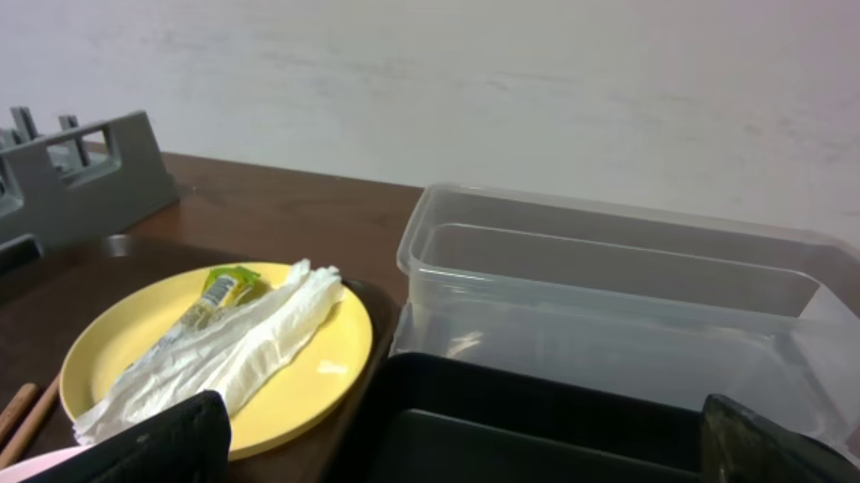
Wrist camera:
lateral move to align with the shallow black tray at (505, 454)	right 2.9 centimetres
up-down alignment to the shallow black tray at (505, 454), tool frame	down 15.5 centimetres
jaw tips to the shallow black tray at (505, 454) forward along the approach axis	14.1 centimetres
